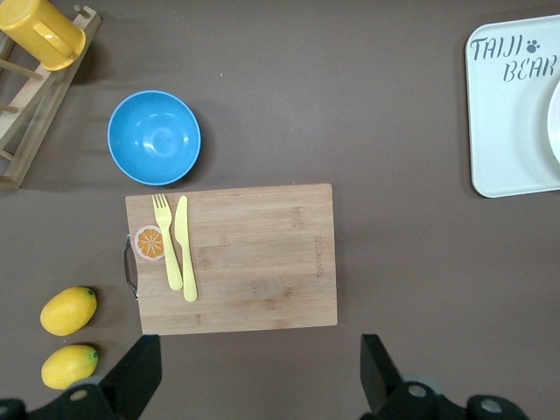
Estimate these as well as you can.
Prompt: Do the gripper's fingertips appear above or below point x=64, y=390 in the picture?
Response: The gripper's fingertips appear above point x=64, y=390 in the picture.

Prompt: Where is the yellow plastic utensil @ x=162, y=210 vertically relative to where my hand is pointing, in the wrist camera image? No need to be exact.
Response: Nudge it 35 millimeters up.

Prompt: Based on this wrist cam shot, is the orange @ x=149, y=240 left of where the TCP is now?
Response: yes

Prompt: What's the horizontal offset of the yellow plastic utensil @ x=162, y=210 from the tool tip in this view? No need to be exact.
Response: Estimate: 181 millimeters left.

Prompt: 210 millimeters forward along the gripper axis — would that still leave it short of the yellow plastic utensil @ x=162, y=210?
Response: yes

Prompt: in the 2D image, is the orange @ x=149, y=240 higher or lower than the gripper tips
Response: The orange @ x=149, y=240 is higher in the 2D image.

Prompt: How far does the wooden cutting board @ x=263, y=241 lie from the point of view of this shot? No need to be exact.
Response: I'd say 546 millimeters.

